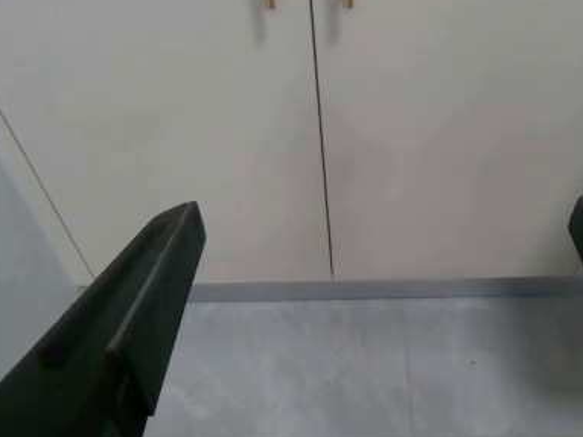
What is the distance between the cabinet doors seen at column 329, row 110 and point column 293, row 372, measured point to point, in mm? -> approx. 473 mm
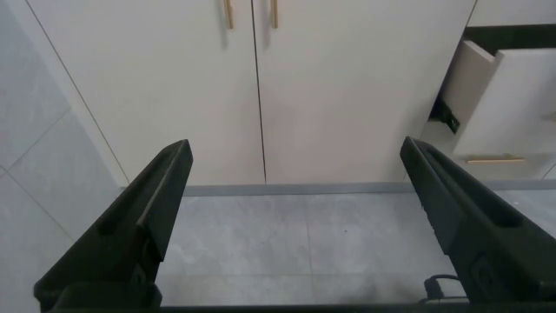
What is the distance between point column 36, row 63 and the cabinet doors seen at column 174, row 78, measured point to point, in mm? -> approx. 263 mm
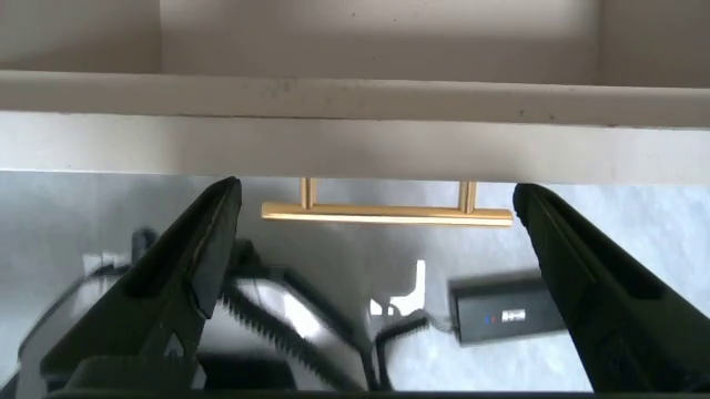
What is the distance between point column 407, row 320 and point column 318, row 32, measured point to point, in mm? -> approx. 591 mm
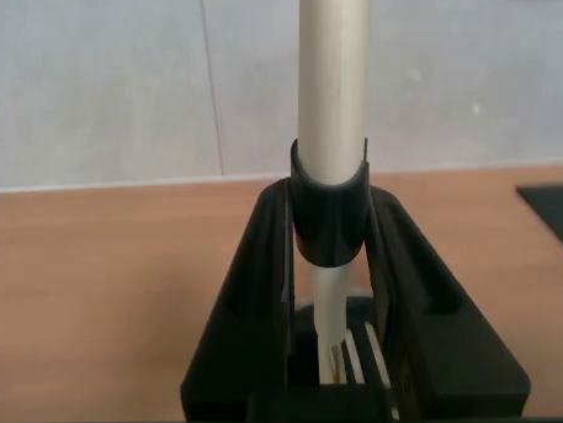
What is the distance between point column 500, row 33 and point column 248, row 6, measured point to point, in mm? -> approx. 359 mm
